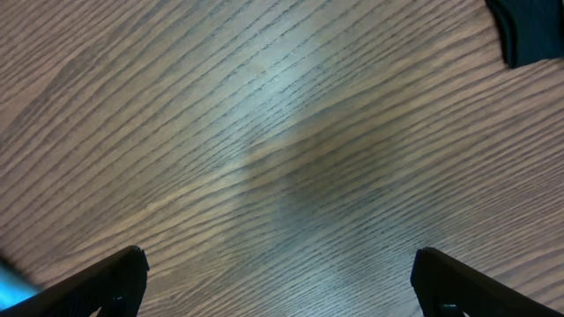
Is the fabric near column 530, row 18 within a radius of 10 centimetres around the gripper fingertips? No.
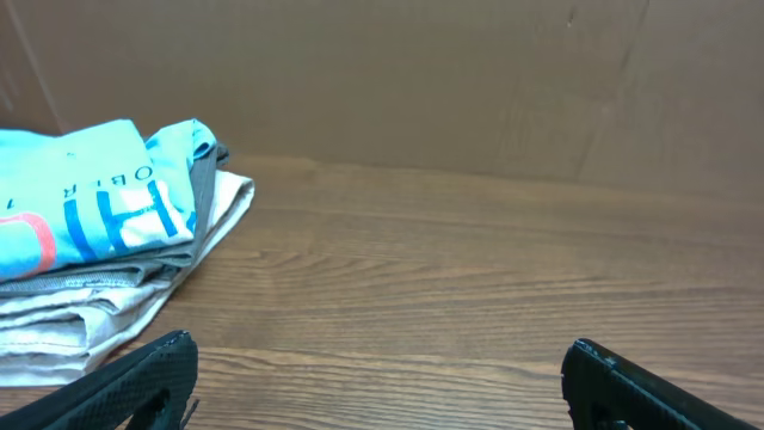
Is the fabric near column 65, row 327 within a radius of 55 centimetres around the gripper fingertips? Yes.
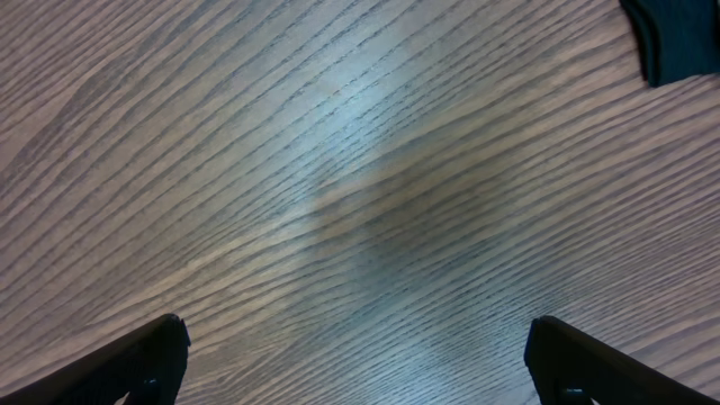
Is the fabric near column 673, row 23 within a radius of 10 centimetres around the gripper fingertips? No.
